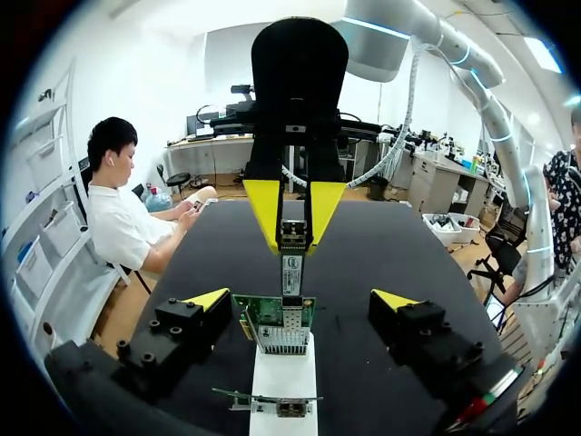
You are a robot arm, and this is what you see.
I want to know how far the optical module at pixel (292, 263) is from the network card at pixel (265, 312). (in millimeters)
60

I want to know how far point (229, 185) is from the network port at pixel (292, 317). (in millimeters)
2930

I want to know how far point (271, 229) is from point (248, 140). (in millimeters)
2279

I want to know how far point (372, 331) is from point (284, 343). (in millimeters)
150

I want to know how far point (174, 169) is from point (426, 110). (in millimeters)
4039

